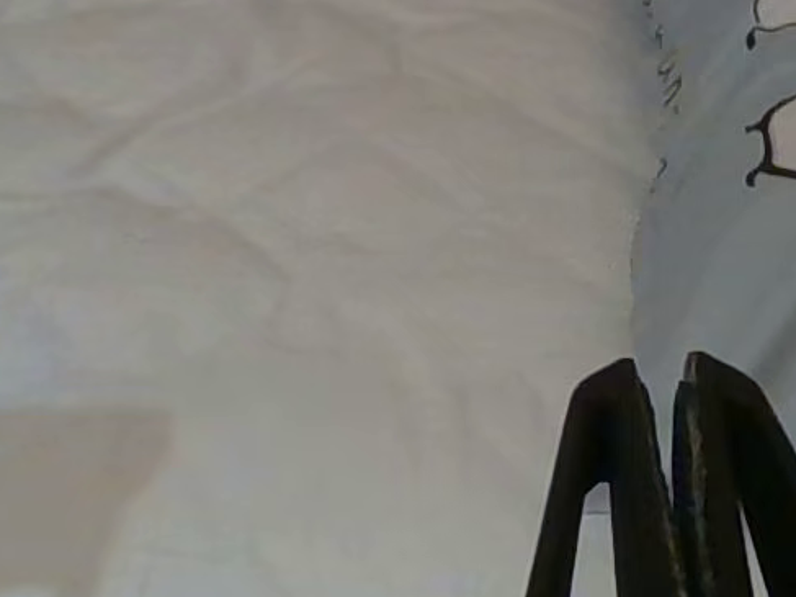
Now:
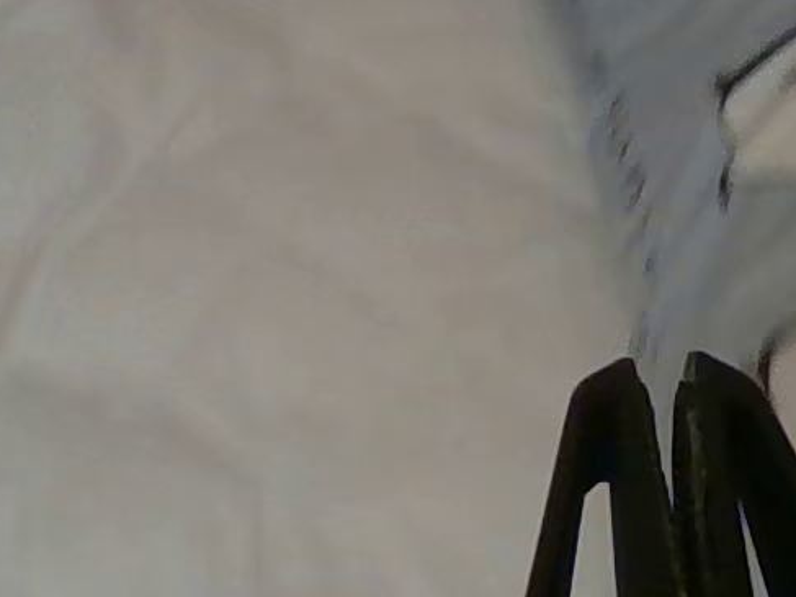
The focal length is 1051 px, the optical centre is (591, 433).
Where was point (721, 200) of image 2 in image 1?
[748, 47]
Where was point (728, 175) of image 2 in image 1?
[753, 36]
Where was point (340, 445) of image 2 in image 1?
[372, 264]
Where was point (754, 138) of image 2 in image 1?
[780, 7]
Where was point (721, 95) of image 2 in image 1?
out of view
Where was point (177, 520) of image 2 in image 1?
[208, 288]
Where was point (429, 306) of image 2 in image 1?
[474, 196]
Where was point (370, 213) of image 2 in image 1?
[440, 141]
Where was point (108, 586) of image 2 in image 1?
[129, 320]
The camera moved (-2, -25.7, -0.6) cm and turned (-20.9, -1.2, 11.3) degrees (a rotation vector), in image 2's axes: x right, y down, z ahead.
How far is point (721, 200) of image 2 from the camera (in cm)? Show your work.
Same point in image 1: (748, 47)
Lens distortion: small
With the camera's turn undone = (748, 47) rotated by (20.9, 1.2, -11.3) degrees = (670, -518)
Parallax in y = -518 − 200 = -718 px
Pixels from centre = -518 − 433 = -951 px
Depth = (focal length × move down − pixels from centre × move ahead) / parallax = (1051 × (-25.7) − (-951) × (-0.6)) / (-718) = (-27010.7 − 570.6) / (-718) = -27581.3 / (-718) = 38.4 cm
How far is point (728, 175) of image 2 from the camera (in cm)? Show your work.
Same point in image 1: (753, 36)
Lens distortion: small
With the camera's turn undone = (753, 36) rotated by (20.9, 1.2, -11.3) degrees = (674, -537)
Parallax in y = -537 − 175 = -712 px
Pixels from centre = -537 − 433 = -970 px
Depth = (focal length × move down − pixels from centre × move ahead) / parallax = (1051 × (-25.7) − (-970) × (-0.6)) / (-712) = (-27010.7 − 582) / (-712) = -27592.7 / (-712) = 38.8 cm
